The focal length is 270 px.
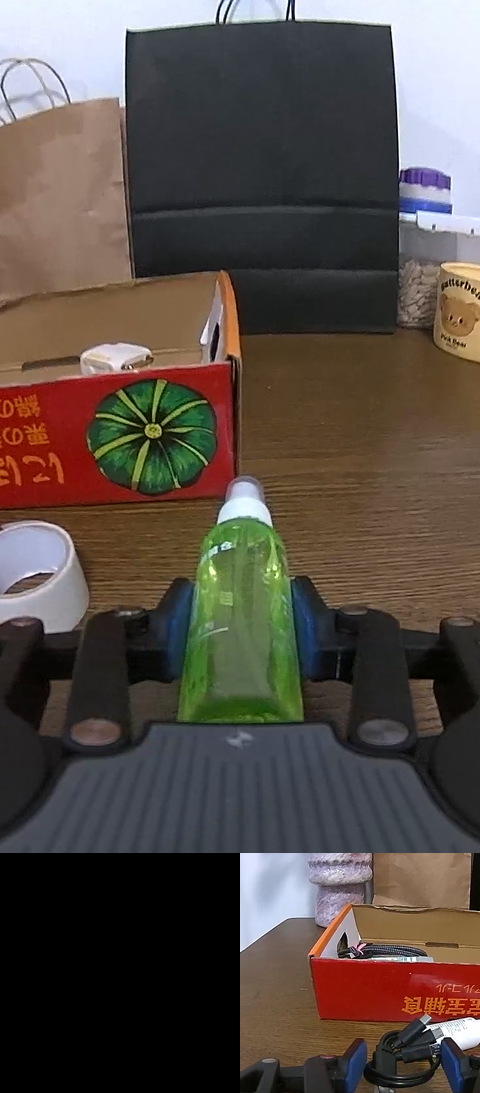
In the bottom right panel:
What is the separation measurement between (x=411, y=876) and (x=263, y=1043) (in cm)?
42.5

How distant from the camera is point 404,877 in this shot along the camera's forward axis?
0.52 meters

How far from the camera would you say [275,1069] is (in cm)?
9.1

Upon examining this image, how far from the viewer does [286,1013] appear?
28.7 cm

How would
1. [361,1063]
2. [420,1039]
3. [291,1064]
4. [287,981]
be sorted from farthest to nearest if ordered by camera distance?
[287,981]
[291,1064]
[420,1039]
[361,1063]

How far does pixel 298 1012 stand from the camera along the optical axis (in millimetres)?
290

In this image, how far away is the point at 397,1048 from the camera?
15.3 cm

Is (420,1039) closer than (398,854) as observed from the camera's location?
Yes

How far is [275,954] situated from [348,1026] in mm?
237

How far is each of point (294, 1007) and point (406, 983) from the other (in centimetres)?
13.3

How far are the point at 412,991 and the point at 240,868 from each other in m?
0.63

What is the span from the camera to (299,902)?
2.155 ft

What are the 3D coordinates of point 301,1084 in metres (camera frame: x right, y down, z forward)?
(-0.024, 0.043, 0.097)

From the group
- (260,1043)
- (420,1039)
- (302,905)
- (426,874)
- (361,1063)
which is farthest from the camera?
(302,905)

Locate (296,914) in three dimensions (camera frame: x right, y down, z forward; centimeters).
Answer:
(-16.8, -14.9, 67.3)

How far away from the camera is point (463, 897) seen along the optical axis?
19.78 inches

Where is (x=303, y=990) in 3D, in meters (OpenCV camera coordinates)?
(-0.071, 0.021, 0.330)

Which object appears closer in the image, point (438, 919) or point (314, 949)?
point (314, 949)

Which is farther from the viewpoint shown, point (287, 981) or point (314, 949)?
point (287, 981)

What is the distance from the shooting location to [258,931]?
71.8 cm

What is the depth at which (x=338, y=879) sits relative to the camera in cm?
48.5

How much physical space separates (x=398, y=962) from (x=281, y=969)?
216mm

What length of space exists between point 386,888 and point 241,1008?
0.39m
